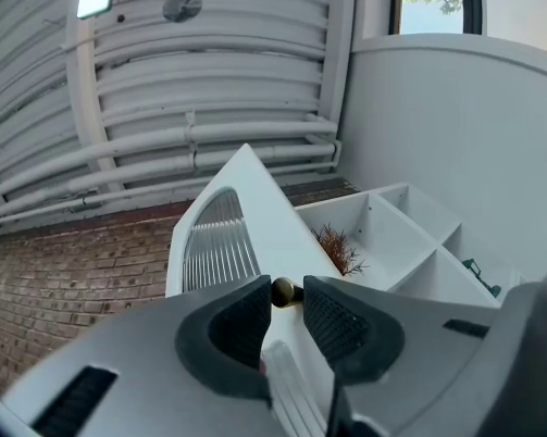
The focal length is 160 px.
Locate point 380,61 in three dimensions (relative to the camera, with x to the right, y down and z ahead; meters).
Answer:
(0.699, -1.018, 0.655)

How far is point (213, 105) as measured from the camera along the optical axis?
1.01m

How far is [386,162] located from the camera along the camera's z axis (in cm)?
92.2

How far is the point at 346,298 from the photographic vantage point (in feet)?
0.23

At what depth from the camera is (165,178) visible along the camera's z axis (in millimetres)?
940

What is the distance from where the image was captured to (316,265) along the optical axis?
125 millimetres

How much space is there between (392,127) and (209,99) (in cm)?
128.9

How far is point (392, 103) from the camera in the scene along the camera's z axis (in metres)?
0.73

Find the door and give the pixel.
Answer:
[223,236]

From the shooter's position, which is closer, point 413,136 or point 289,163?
point 413,136

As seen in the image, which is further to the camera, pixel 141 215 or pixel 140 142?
pixel 141 215

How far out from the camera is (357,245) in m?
0.69

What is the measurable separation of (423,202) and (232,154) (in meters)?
1.06

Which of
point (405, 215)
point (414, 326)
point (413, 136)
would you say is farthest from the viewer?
point (413, 136)

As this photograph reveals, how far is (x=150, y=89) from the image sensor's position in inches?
31.18

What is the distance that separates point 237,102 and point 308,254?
4.314ft

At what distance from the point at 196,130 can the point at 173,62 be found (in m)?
0.63

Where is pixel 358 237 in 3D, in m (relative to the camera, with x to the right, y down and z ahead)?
(0.386, 0.095, 0.703)

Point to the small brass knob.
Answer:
[285, 292]
